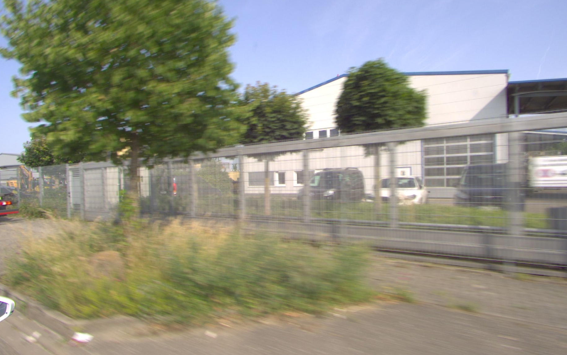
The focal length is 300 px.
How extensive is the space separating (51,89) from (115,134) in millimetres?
1060

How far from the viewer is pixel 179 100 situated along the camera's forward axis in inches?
154

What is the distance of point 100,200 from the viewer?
1077 centimetres

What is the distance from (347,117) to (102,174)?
859 cm

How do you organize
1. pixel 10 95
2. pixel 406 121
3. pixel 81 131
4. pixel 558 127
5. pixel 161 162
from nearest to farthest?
pixel 10 95 → pixel 81 131 → pixel 558 127 → pixel 161 162 → pixel 406 121

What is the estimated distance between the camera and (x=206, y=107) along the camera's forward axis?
4.41 metres

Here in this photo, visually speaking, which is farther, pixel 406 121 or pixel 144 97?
pixel 406 121

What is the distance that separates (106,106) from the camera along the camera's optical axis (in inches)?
143

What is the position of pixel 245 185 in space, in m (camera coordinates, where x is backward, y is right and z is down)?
(-7.22, -0.91, 0.18)

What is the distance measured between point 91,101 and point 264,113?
4923mm

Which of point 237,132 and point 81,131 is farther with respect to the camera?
point 237,132

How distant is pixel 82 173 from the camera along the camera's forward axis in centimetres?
1107

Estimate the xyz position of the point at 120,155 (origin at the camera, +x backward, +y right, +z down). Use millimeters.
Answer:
(-5102, -2749, -351)

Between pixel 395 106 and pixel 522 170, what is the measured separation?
107 inches

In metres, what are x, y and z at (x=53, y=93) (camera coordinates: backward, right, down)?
(-3.64, -2.76, -0.96)

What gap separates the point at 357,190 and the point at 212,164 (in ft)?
12.6

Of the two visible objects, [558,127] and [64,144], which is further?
[558,127]

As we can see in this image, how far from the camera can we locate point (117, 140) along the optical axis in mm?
4106

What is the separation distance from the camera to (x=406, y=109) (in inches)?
267

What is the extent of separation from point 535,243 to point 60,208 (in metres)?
15.9

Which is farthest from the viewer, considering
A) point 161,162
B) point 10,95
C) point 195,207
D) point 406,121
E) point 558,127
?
point 195,207

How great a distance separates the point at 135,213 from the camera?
181 inches

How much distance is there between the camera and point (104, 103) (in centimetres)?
359
